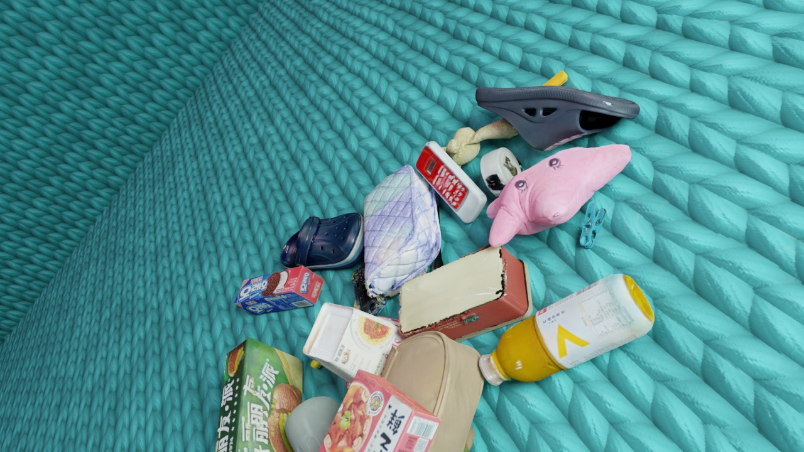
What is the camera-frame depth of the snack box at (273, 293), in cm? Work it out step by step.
Edges: (235, 297), (323, 283)
Physical size parallel to the image plane ≈ 17.0 cm
Size in the image = sqrt((323 - 235)^2 + (297 - 283)^2) = 89 px
Focal length ≈ 580 px
Distance from the camera = focal length * physical size / size in the image = 580 * 17.0 / 89 = 110.8 cm
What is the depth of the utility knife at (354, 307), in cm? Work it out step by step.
Edges: (355, 301), (346, 386)
Physical size parallel to the image plane ≈ 13.4 cm
Size in the image = sqrt((355 - 346)^2 + (386 - 301)^2) = 85 px
Distance from the camera = focal length * physical size / size in the image = 580 * 13.4 / 85 = 91.4 cm
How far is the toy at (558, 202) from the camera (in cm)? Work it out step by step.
Edges: (490, 227), (630, 147)
Physical size parallel to the image plane ≈ 19.5 cm
Size in the image = sqrt((630 - 490)^2 + (227 - 147)^2) = 161 px
Distance from the camera = focal length * physical size / size in the image = 580 * 19.5 / 161 = 70.2 cm
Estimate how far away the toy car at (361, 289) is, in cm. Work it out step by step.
Edges: (353, 272), (379, 312)
Physical size parallel to the image plane ≈ 7.6 cm
Size in the image = sqrt((379 - 353)^2 + (312 - 272)^2) = 48 px
Distance from the camera = focal length * physical size / size in the image = 580 * 7.6 / 48 = 91.8 cm
